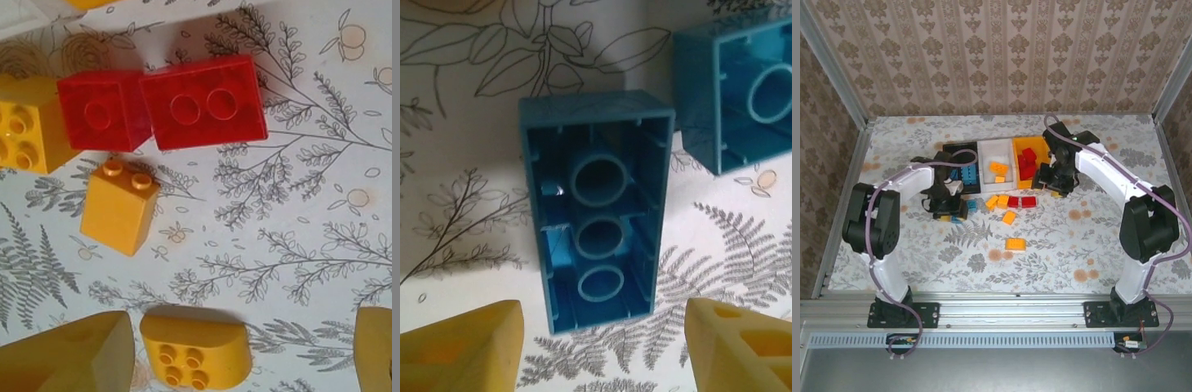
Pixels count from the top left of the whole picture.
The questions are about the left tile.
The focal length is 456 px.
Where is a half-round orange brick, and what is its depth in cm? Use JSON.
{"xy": [193, 349], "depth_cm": 24.2}
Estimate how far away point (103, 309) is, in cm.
27.9
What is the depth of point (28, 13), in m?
0.168
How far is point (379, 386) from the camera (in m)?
0.079
